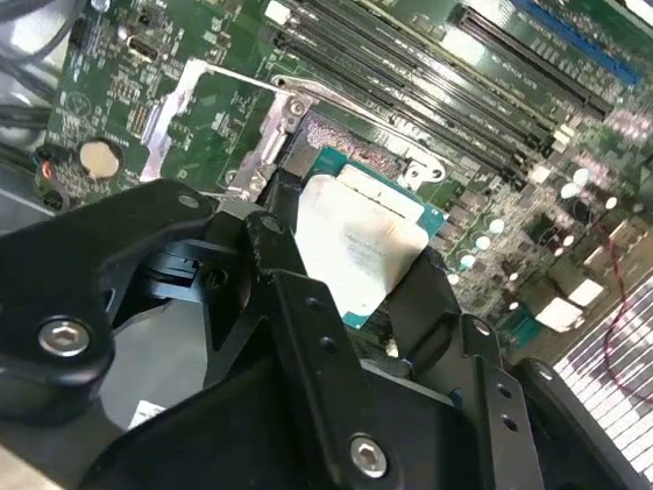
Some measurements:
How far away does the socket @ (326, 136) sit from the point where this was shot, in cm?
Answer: 23.6 cm
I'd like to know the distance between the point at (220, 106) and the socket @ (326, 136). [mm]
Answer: 56 mm
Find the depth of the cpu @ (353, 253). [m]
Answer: 0.149 m
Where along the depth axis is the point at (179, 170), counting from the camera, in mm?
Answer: 251 mm
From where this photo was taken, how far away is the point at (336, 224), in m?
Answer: 0.145 m
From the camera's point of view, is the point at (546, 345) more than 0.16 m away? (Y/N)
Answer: Y
